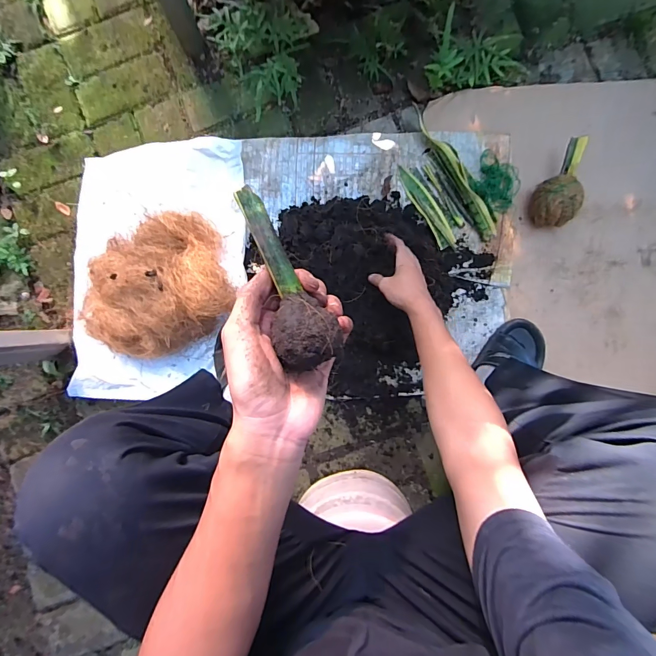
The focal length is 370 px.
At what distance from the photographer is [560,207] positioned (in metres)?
0.695

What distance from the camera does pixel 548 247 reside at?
0.768 meters

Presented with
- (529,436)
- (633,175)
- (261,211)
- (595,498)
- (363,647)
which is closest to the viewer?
(261,211)

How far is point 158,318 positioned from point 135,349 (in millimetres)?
96

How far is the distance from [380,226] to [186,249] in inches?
14.77

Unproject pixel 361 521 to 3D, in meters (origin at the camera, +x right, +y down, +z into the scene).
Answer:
(0.051, 0.291, 0.563)

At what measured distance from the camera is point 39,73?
816 millimetres

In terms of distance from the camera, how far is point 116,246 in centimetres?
73.6

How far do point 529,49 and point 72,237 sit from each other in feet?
3.411

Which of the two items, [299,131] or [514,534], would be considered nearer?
[514,534]

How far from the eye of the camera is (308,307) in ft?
0.842

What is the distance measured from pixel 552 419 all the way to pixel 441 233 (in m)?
0.440

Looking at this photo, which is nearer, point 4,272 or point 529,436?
point 529,436

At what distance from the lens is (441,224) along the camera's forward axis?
746mm

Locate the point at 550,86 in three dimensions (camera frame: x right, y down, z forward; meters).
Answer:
(0.449, -0.487, 0.754)

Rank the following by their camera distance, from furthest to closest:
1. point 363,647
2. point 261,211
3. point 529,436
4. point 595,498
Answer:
1. point 529,436
2. point 363,647
3. point 595,498
4. point 261,211

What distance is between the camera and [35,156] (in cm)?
80.7

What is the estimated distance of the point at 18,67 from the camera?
814 millimetres

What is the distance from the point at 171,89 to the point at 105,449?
827mm

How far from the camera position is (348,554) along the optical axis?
1.518 ft

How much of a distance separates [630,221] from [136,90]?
1080mm

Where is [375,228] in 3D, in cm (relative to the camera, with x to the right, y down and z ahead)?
(9.2, -19.4, 73.2)

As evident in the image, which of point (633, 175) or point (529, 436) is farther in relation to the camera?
point (633, 175)
